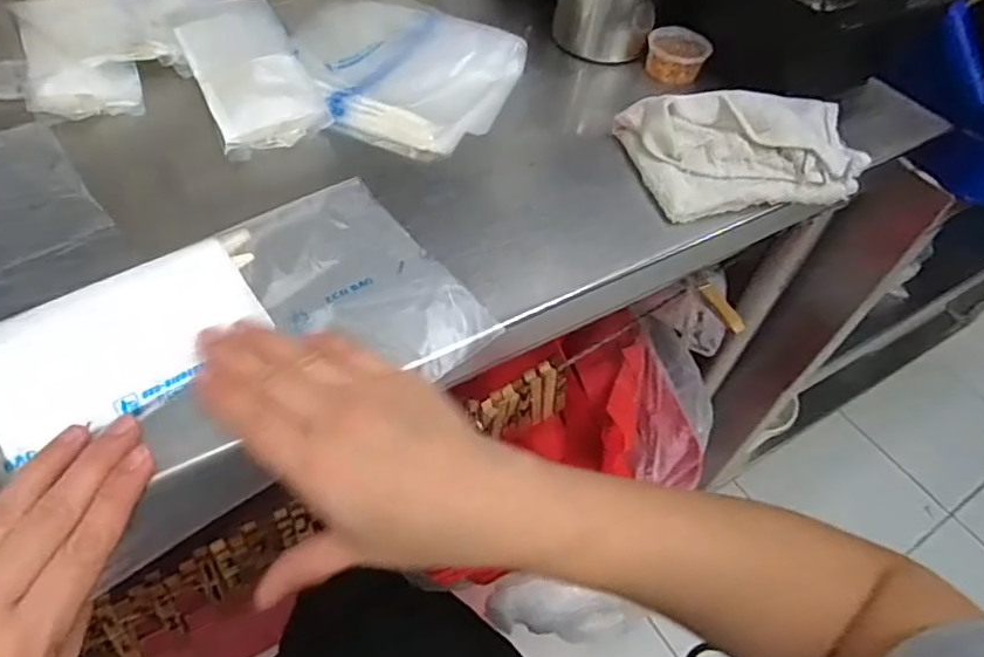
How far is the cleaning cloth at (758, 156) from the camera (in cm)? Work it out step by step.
Opposite edges: (638, 174), (867, 154)
Actual size ≈ 16.0 cm
Apparent size = √((867 − 638)² + (174 − 154)²) = 230 px
Focal length ≈ 660 px
Distance = focal length × actual size ÷ apparent size = 660 × 16.0 ÷ 230 = 45.9 cm
